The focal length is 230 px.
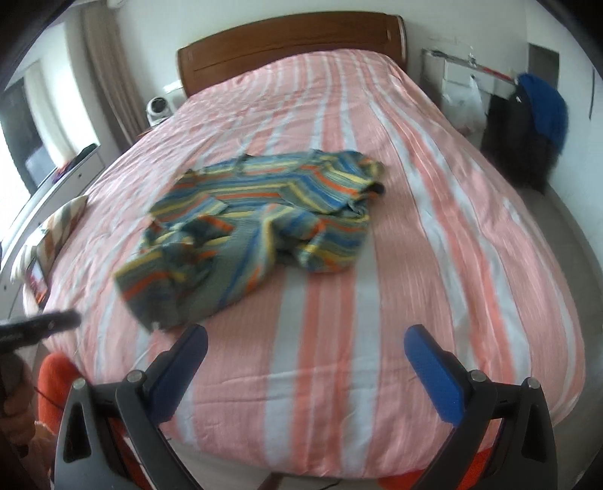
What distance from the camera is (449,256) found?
269mm

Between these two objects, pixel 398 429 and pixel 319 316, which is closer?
pixel 398 429

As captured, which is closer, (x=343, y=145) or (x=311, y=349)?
(x=311, y=349)

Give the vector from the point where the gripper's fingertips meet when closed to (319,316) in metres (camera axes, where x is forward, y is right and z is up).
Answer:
(0.109, 0.014, -0.024)

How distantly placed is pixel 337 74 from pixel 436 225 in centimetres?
132.0

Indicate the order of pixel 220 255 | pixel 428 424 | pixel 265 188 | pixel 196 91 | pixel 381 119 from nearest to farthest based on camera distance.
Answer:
1. pixel 428 424
2. pixel 220 255
3. pixel 265 188
4. pixel 381 119
5. pixel 196 91

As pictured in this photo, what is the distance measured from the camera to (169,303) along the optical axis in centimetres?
23.0

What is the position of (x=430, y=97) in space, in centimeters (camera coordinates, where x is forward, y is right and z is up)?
(124.7, 94.2, 120.7)

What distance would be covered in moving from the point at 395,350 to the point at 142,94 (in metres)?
2.931

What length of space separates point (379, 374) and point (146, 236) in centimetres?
40.9

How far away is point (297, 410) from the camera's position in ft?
0.612

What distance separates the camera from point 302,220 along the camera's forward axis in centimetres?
25.4

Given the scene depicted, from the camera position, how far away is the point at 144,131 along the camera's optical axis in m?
1.678

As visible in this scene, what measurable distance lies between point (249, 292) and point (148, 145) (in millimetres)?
1053

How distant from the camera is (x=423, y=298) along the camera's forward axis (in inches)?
9.28

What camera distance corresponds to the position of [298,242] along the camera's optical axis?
0.265m

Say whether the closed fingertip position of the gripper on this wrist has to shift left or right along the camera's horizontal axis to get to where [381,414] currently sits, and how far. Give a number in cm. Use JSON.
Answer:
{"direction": "right", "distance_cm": 7.1}

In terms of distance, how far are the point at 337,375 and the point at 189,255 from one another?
227 mm

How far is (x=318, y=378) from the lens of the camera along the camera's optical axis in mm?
201

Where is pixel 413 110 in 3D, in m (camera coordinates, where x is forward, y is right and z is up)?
(0.666, 0.405, 0.549)

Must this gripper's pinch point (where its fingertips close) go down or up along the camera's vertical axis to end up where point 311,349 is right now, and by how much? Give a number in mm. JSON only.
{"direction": "down", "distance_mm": 54}

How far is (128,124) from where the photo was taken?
1.583 meters

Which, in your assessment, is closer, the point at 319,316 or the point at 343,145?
the point at 319,316

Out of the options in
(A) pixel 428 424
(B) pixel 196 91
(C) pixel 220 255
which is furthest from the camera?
(B) pixel 196 91

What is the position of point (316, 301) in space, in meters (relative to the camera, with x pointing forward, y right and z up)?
(0.249, 0.013, -0.046)

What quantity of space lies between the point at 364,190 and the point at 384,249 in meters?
0.103

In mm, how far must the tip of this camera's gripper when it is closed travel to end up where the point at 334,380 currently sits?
109
